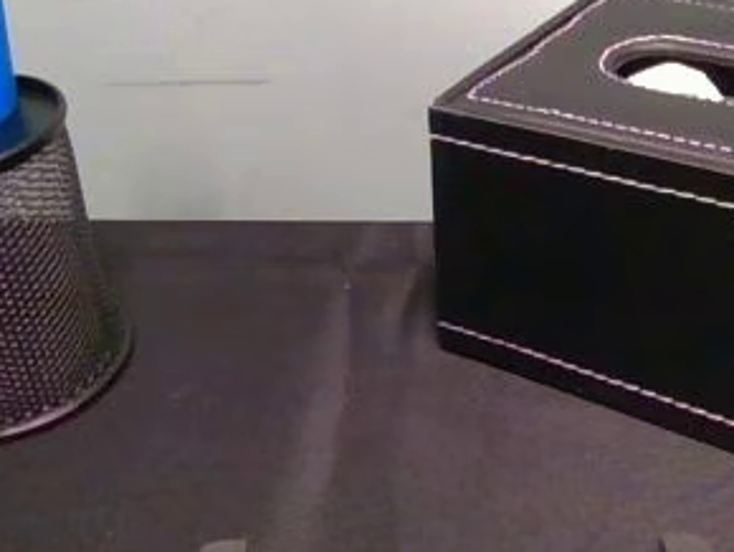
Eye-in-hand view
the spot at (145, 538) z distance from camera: 30 cm
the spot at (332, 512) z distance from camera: 30 cm
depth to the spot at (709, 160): 26 cm
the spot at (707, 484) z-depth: 29 cm
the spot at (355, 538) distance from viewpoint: 29 cm
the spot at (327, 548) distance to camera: 29 cm
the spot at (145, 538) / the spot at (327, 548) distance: 5 cm
